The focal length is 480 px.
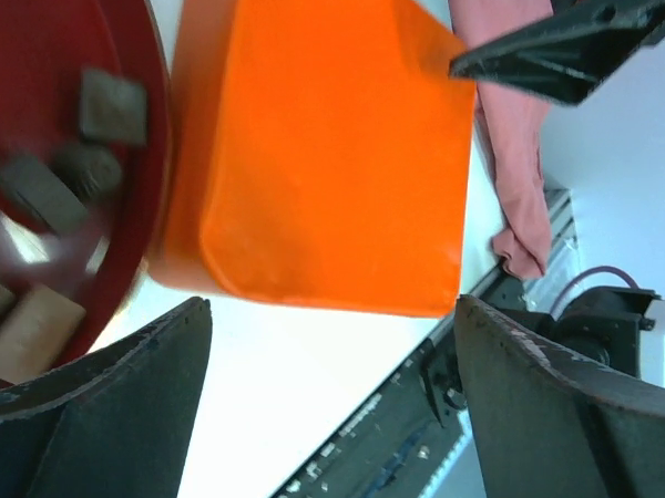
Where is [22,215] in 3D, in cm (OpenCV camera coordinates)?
(-12.3, -1.3, 19.0)

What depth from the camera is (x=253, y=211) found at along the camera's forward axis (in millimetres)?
203

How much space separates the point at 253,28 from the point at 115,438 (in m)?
0.174

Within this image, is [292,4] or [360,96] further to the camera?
[360,96]

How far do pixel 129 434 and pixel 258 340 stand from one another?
0.628 ft

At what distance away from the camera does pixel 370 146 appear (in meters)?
0.257

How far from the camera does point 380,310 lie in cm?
25.8

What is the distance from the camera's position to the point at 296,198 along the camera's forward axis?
22.0 centimetres

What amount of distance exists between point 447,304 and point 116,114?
20.9cm

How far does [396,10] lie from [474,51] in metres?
0.051

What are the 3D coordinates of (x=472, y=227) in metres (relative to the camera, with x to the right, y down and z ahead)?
(0.137, -0.021, 0.465)

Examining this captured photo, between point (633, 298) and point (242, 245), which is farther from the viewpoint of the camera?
point (633, 298)

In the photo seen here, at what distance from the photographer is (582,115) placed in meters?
0.611

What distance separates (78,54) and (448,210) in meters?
0.216

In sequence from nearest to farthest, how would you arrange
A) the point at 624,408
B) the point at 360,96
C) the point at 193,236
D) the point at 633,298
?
1. the point at 624,408
2. the point at 193,236
3. the point at 360,96
4. the point at 633,298

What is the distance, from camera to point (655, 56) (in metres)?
0.535

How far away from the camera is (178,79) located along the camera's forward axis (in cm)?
23.1

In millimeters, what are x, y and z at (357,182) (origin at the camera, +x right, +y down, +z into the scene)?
(13, -35, 250)

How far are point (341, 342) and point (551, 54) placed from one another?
218mm

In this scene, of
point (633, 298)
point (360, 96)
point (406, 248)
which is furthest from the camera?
point (633, 298)

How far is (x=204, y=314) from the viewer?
14.4 cm

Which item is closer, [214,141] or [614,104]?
[214,141]

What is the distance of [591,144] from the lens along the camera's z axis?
619 millimetres
